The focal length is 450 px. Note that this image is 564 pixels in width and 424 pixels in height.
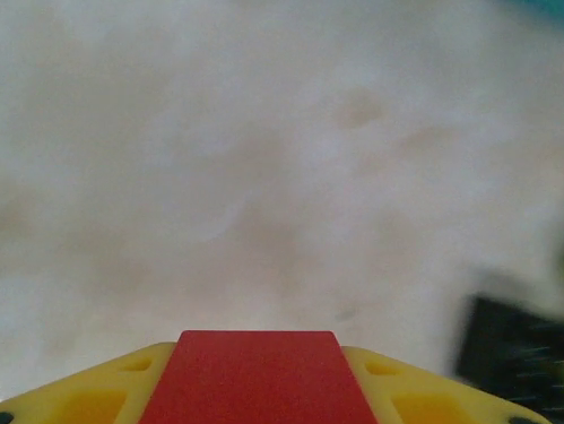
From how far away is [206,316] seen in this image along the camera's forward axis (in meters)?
0.134

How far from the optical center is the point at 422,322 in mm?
161

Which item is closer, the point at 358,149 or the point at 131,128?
the point at 131,128

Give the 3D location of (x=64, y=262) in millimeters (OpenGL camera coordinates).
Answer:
(-60, -14, -120)

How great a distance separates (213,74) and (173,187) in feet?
0.119

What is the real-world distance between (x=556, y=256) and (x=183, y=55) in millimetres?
161

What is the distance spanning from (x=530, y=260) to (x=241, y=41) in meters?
0.137

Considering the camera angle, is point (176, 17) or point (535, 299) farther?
point (535, 299)

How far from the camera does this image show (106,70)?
122 millimetres

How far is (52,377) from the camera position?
0.391 feet

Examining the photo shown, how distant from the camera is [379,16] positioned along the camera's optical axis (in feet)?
0.500

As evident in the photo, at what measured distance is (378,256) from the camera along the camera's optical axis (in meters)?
0.154

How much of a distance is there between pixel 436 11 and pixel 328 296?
108mm

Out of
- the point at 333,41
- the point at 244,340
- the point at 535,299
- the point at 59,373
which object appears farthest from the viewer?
the point at 535,299

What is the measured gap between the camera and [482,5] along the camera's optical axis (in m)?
0.167

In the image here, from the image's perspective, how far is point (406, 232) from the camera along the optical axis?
0.158 m

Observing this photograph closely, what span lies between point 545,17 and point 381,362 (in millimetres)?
147

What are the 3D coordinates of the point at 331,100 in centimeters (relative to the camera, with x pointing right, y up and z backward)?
(1.6, 3.7, -14.7)

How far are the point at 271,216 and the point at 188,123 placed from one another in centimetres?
3.8

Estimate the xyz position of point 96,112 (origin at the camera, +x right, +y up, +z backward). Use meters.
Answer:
(-0.052, 0.028, -0.122)

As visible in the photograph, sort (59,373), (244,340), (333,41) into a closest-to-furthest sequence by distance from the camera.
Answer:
(244,340)
(59,373)
(333,41)

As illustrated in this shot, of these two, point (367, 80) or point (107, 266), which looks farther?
point (367, 80)

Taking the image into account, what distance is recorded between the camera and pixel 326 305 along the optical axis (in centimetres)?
14.8
